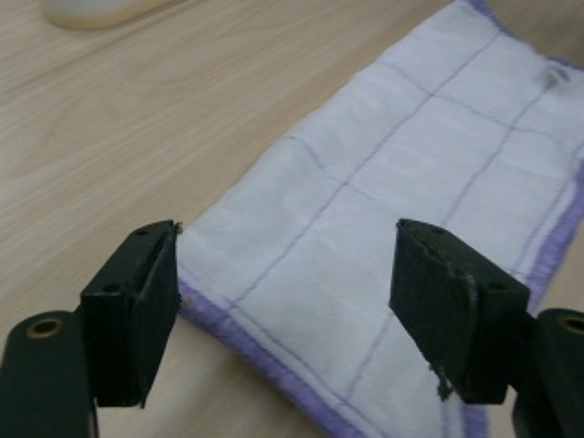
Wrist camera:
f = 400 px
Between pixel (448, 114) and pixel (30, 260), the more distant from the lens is pixel (448, 114).
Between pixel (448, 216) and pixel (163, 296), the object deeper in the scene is pixel (448, 216).
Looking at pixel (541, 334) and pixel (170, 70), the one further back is pixel (170, 70).
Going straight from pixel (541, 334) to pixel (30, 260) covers 0.169 m.
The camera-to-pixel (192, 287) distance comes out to 0.150 m.
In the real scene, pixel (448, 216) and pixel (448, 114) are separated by 0.064 m, point to point.
